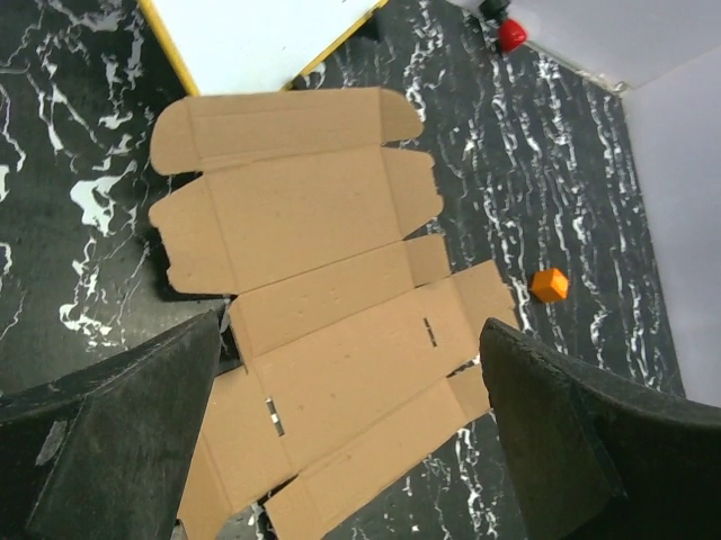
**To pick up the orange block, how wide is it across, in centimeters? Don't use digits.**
four centimetres

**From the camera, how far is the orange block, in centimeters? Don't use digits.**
fifty-two centimetres

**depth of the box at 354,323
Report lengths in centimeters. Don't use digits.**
thirty-eight centimetres

